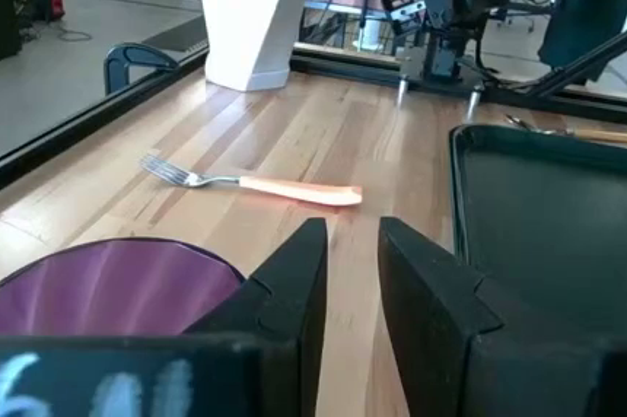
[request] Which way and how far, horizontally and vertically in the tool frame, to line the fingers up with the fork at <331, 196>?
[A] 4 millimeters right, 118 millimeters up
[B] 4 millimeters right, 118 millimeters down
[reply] [B]
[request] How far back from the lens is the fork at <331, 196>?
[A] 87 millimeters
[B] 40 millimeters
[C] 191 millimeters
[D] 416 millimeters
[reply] [D]
